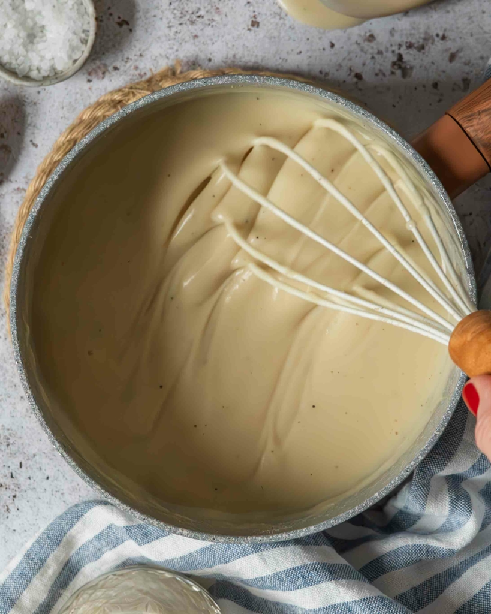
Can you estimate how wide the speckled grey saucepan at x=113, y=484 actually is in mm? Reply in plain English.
I'd say 190 millimetres.
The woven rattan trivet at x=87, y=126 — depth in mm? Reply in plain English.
It's roughly 479 millimetres from the lens.
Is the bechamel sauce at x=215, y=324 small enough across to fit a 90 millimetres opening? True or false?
False.
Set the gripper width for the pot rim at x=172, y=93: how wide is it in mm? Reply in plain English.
Something like 185 millimetres.
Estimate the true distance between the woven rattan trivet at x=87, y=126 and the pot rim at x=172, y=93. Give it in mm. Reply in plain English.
They're about 87 millimetres apart.
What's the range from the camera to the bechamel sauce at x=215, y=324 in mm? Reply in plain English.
The camera is 473 millimetres from the bechamel sauce at x=215, y=324.
